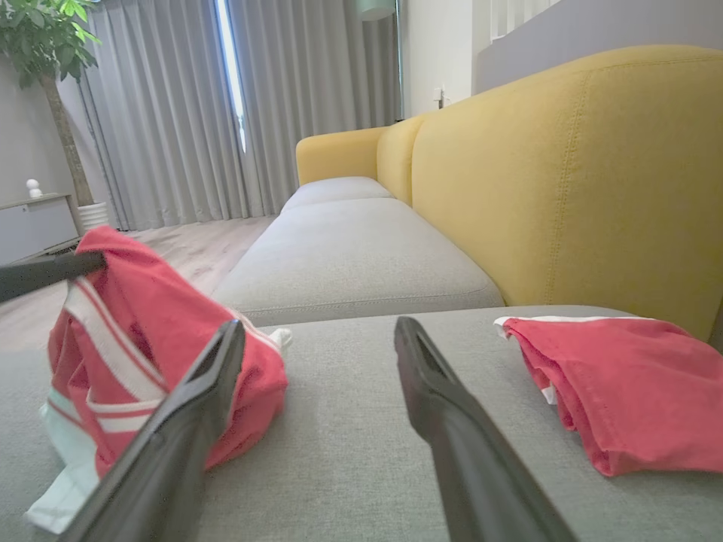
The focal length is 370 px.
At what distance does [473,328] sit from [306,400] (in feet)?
0.72

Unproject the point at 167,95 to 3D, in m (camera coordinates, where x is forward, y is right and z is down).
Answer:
(3.362, -1.803, -1.639)

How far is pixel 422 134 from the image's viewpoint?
146.4cm

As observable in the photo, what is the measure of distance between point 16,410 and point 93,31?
165.43 inches

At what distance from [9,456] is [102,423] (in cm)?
15.4

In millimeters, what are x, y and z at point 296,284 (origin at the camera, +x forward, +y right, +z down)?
(684, -122, 25)

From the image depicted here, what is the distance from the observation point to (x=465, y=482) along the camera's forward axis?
0.211 feet

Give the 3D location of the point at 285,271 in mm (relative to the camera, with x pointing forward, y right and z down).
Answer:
(731, -153, 1)

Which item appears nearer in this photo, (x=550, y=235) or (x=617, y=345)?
(x=617, y=345)

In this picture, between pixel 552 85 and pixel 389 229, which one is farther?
pixel 389 229

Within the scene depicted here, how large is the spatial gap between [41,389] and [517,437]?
45.5 cm

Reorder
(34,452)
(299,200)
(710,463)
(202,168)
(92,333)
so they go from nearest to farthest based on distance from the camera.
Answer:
1. (92,333)
2. (710,463)
3. (34,452)
4. (299,200)
5. (202,168)

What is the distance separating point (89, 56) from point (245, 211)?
172.2 centimetres

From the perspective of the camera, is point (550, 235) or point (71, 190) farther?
point (71, 190)

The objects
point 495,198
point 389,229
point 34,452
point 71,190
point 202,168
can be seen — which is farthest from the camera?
point 202,168

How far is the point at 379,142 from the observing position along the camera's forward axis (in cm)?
265.2

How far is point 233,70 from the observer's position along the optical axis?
3.36 metres

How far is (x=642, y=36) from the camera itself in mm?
803

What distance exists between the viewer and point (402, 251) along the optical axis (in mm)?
805

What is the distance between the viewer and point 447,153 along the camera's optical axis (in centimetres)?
109.2

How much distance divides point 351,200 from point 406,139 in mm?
423

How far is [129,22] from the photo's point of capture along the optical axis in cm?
316.6

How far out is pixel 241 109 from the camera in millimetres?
3458
